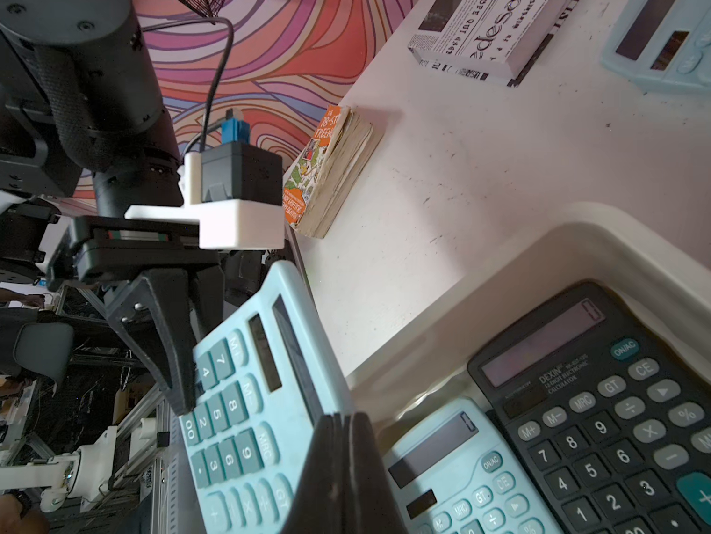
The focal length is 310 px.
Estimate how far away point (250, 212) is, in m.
0.147
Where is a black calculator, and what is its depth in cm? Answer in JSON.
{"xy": [640, 453], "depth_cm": 19.9}
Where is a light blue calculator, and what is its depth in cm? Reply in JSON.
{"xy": [462, 488], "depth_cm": 25.7}
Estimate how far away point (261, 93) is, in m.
0.628
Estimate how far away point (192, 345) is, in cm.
18.3
